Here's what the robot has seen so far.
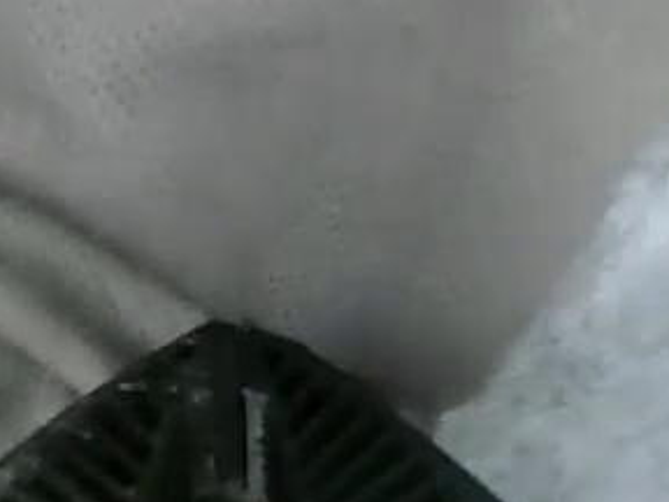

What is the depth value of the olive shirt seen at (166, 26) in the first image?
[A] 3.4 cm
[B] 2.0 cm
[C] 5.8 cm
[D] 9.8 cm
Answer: [D]
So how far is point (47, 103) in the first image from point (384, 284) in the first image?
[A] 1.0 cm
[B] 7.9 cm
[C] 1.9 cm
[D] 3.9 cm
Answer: [D]
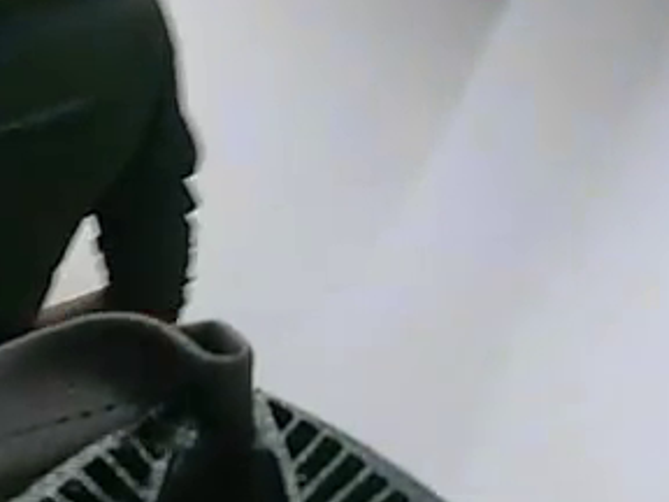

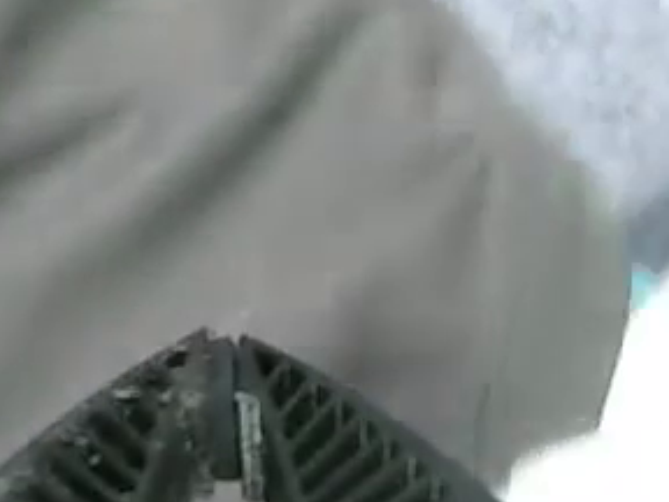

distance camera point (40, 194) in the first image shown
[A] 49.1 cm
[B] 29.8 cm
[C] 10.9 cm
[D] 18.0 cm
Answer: [C]
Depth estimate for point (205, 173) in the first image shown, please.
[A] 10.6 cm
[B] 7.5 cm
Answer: [A]
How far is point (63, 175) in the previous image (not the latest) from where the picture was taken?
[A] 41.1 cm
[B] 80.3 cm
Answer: [B]
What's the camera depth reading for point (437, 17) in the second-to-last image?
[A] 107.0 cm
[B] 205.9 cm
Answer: [B]
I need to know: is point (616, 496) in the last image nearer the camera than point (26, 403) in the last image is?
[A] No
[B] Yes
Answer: [A]
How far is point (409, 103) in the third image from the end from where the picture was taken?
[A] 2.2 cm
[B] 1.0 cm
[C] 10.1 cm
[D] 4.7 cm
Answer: [C]
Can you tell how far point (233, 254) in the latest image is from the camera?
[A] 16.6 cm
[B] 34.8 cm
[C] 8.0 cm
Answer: [A]
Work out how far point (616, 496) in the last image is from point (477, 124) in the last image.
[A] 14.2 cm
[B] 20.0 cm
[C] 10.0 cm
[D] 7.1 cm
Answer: [D]
